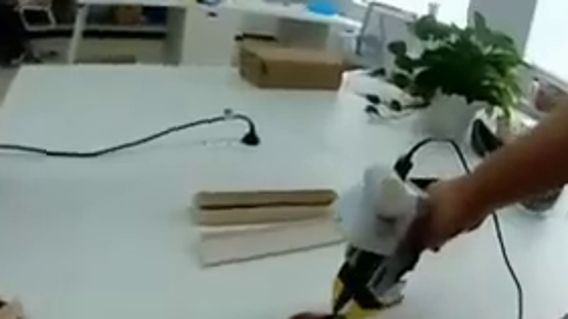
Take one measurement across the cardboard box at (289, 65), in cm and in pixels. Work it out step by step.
Actual size ≈ 33.7 cm
Edge pixels: (239, 64), (344, 68)
Apparent size = √((344 − 239)² + (68 − 64)²) = 105 px
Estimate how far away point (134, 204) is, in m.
0.626
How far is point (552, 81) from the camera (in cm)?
217.8
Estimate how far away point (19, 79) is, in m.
1.087
